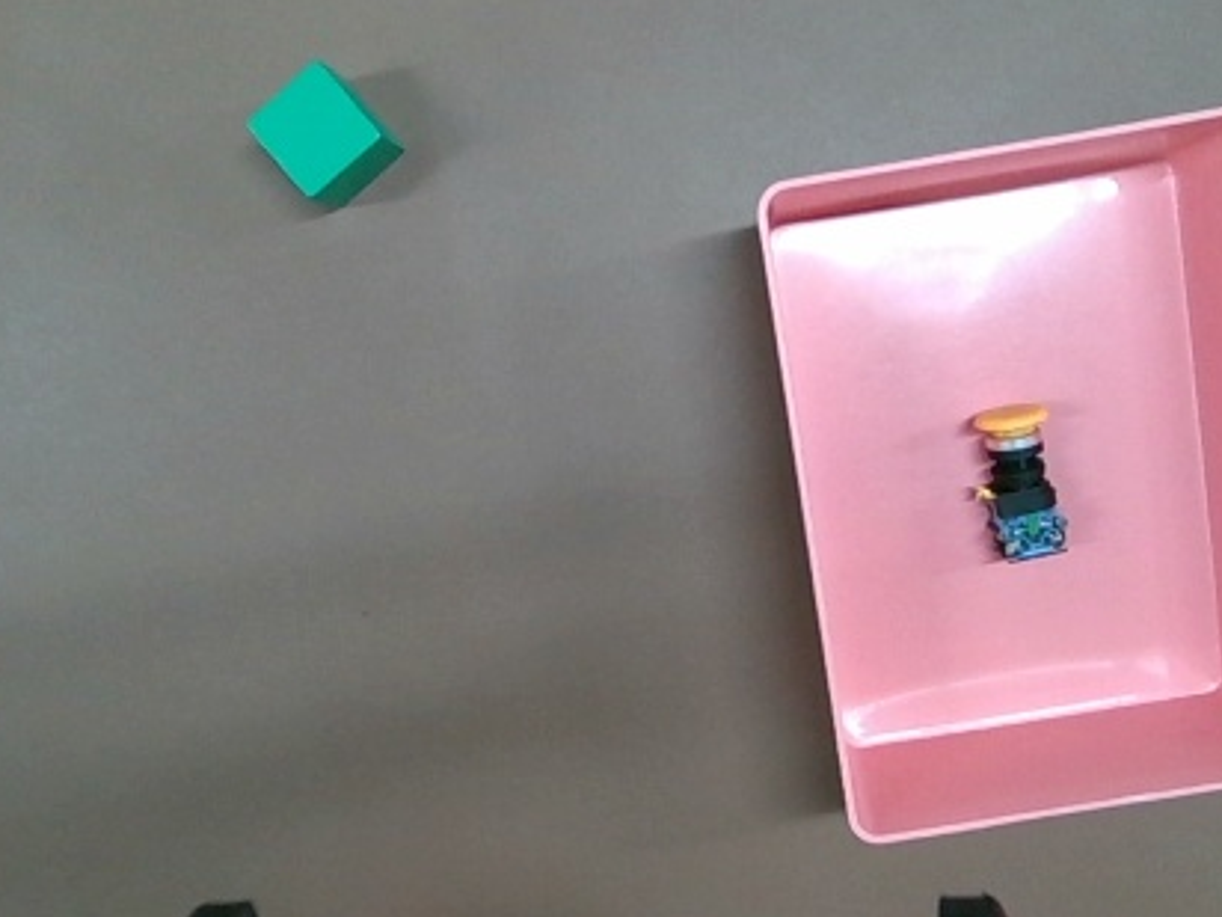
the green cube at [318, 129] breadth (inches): 2
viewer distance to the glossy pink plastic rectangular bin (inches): 24
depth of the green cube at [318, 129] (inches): 22
